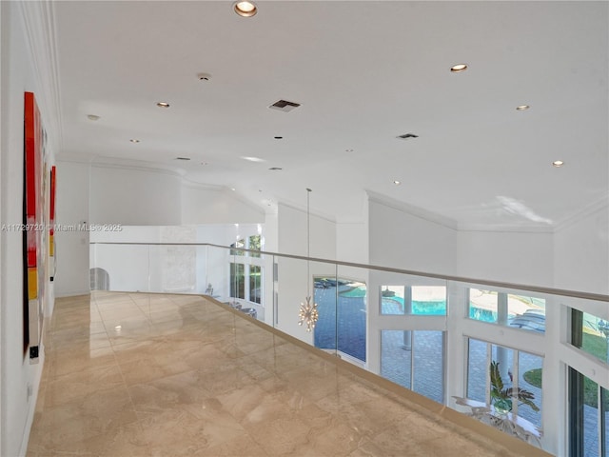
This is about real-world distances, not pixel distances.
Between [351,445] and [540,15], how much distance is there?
2874 millimetres

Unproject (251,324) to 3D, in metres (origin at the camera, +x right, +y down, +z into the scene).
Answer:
(-0.70, 1.26, 4.67)

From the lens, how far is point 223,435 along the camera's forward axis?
2281 mm

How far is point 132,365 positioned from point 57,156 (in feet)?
15.9

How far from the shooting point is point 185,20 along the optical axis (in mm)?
2258

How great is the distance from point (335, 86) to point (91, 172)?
6.04 meters

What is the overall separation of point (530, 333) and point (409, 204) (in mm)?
3964

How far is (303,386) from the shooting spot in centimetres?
294

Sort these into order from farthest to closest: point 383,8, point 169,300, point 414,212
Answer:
point 414,212, point 169,300, point 383,8

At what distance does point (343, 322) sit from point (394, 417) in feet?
8.23

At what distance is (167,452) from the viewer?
211cm

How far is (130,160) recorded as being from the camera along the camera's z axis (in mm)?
7336

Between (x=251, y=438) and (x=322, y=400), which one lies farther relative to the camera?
(x=322, y=400)

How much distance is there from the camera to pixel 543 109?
3820 millimetres

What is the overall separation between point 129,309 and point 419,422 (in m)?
4.81

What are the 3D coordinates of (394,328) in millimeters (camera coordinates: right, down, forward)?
(2170, 2423, 8523)

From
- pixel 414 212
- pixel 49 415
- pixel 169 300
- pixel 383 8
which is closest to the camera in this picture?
pixel 383 8

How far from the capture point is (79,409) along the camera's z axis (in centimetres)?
261

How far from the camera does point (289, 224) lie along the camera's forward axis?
39.8 feet

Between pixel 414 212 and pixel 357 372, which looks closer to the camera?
pixel 357 372

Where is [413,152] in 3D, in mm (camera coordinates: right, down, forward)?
(1792, -1244, 5809)

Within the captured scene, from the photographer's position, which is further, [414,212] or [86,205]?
[414,212]

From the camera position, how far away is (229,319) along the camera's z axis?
4980mm
